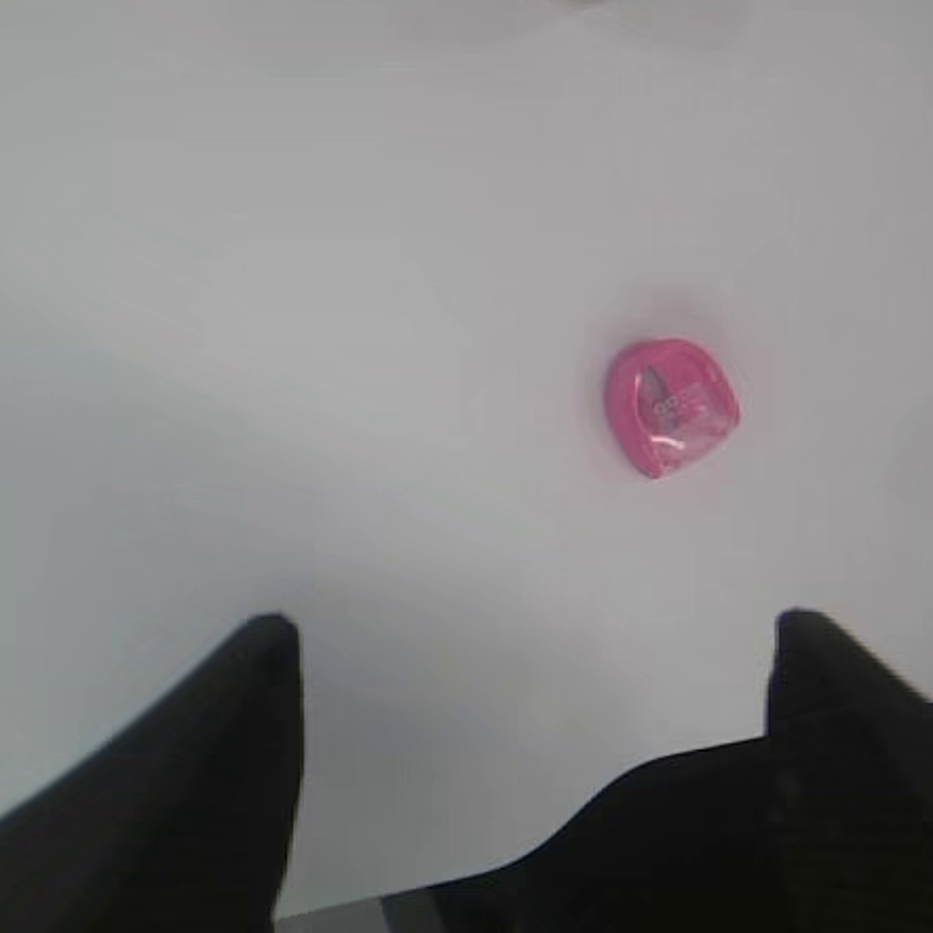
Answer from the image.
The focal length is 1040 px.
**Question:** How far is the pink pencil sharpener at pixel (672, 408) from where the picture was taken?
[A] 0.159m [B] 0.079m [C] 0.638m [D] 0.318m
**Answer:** D

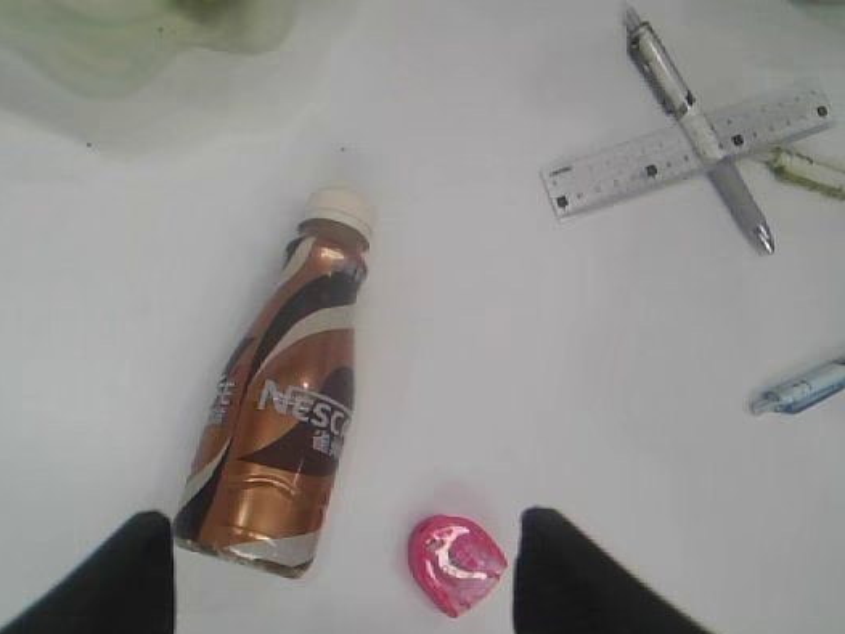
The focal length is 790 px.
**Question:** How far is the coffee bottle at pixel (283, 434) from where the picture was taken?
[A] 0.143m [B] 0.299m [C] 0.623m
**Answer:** B

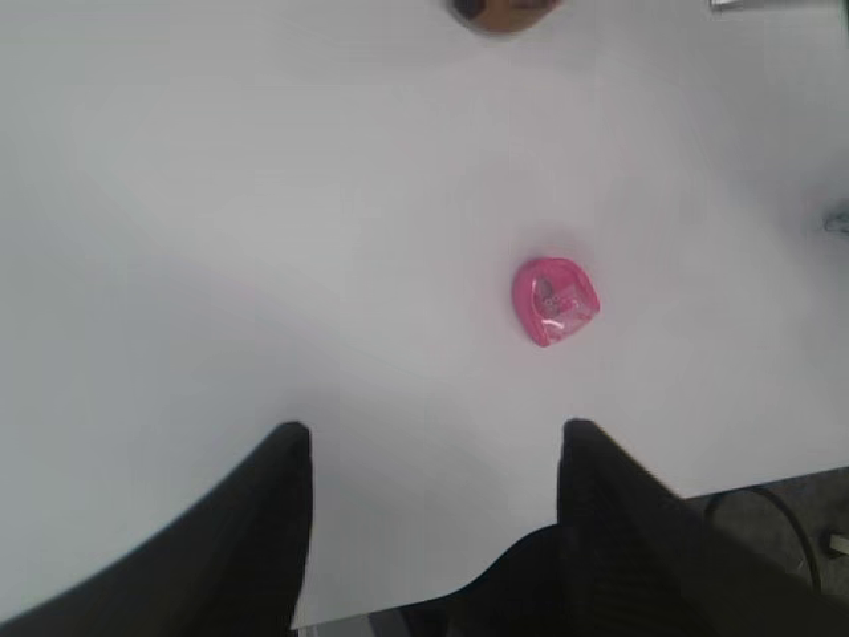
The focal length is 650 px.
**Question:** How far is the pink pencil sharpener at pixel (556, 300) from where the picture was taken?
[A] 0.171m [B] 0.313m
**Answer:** B

